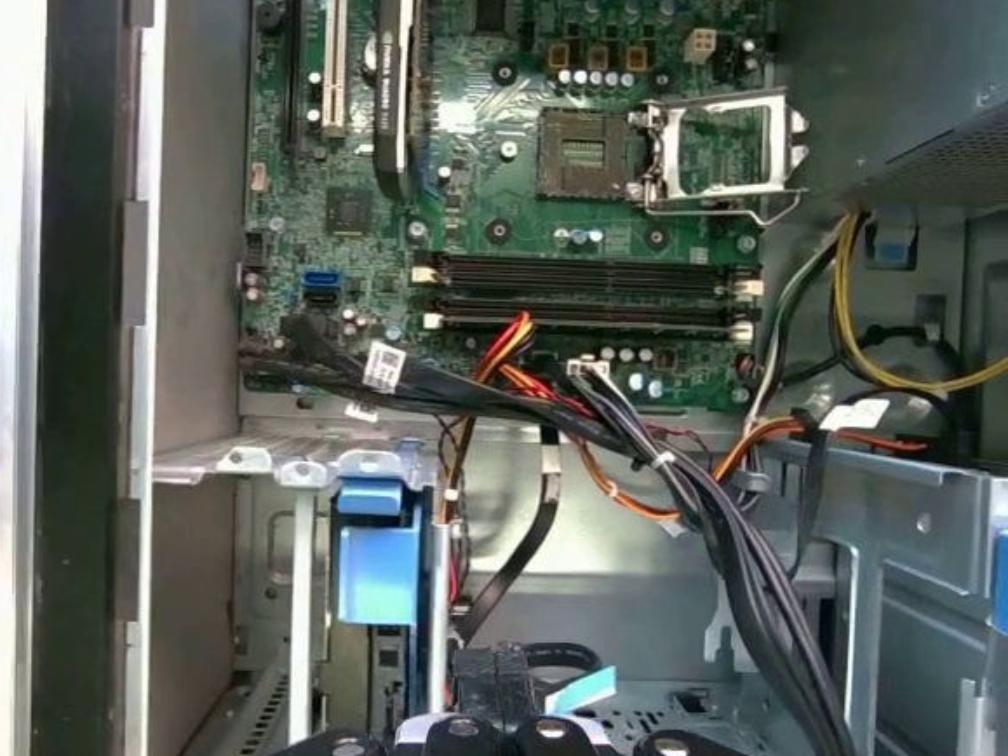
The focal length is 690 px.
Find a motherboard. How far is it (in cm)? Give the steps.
Pixel: (453, 145)
Endpoints: (247, 165), (722, 188)
Apparent span = √((722 - 247)² + (188 - 165)²) = 476 px
True span ≈ 21.8 cm
Distance from the camera = focal length · true span / apparent span = 690 · 21.8 / 476 = 31.6 cm
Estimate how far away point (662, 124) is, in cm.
32.1
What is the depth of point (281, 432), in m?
0.336
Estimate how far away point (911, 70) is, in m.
0.235
